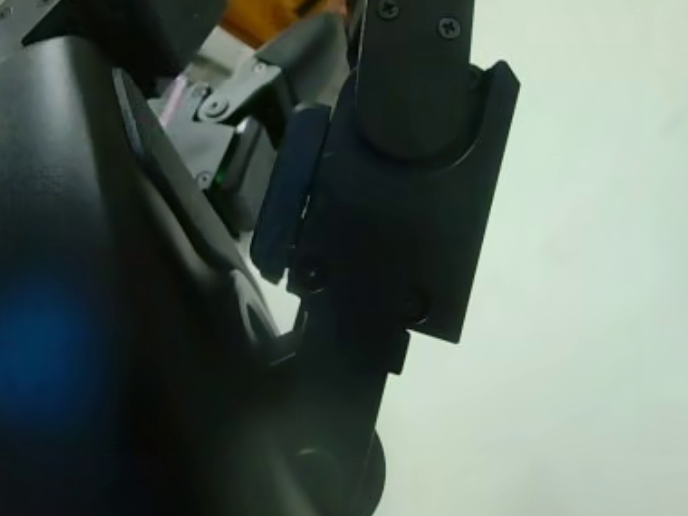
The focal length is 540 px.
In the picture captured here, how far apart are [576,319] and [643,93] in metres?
0.123

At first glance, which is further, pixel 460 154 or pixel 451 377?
pixel 451 377

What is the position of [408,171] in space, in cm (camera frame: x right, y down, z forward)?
(0.9, -1.2, 7.6)

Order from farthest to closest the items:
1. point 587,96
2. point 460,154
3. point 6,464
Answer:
1. point 587,96
2. point 460,154
3. point 6,464

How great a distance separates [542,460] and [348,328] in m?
0.219

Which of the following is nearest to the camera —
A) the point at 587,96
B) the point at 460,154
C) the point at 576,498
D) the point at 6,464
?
the point at 6,464

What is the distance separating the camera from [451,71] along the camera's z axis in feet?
0.245

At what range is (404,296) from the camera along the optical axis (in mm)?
77

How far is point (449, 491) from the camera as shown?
30.5 cm

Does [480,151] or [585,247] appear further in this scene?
[585,247]

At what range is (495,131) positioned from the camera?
0.077m

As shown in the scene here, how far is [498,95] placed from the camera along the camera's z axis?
7.7cm

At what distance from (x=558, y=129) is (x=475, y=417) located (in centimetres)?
17.7

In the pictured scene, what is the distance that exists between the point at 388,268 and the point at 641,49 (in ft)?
0.974

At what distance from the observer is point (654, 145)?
10.60 inches

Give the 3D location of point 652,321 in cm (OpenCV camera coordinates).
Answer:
(12.4, 2.4, 24.0)

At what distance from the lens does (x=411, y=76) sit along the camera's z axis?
0.245 feet

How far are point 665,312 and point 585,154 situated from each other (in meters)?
0.108

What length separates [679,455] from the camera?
21.4cm

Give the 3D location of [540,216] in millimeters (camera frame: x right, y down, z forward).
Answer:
(112, -25, 324)

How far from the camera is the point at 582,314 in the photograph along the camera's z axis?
27.2 cm

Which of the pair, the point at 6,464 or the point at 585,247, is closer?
the point at 6,464

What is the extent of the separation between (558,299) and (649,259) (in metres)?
0.049
